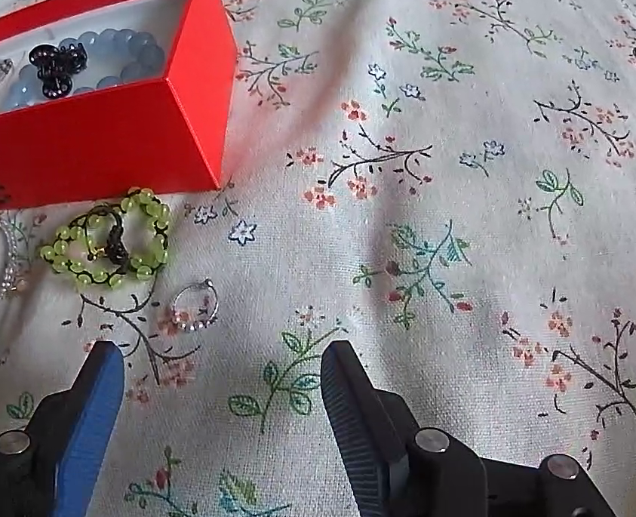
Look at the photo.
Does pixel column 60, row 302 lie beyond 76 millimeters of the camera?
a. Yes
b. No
a
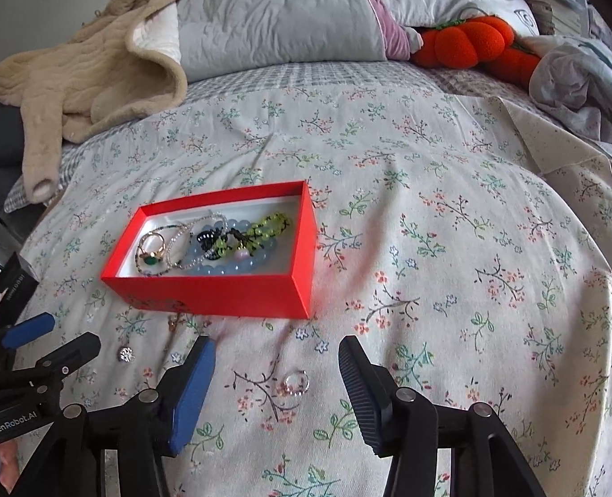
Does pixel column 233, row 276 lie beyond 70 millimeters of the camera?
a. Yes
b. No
a
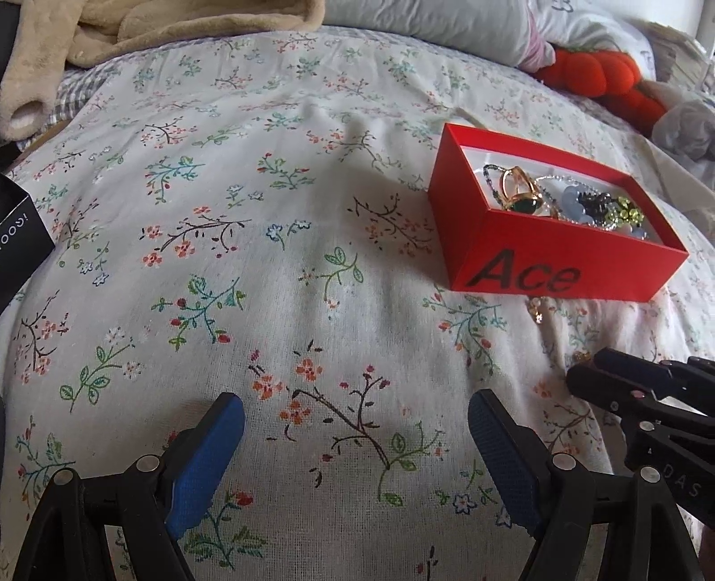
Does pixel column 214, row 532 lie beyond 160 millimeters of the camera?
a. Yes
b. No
b
